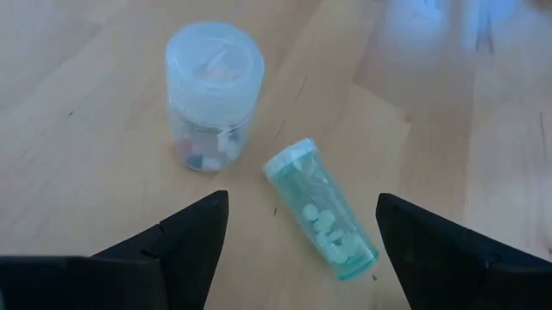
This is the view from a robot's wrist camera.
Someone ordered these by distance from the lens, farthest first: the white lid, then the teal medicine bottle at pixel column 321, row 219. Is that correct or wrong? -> wrong
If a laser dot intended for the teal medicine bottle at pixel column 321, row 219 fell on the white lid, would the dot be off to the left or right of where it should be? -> left
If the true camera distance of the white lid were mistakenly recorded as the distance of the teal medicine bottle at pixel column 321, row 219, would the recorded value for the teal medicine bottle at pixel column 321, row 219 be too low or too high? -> too low
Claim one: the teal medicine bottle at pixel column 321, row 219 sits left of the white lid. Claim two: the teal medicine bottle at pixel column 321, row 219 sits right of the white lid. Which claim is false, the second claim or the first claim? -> the first claim
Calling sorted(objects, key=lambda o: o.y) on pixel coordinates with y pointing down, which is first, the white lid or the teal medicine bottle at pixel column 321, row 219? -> the white lid
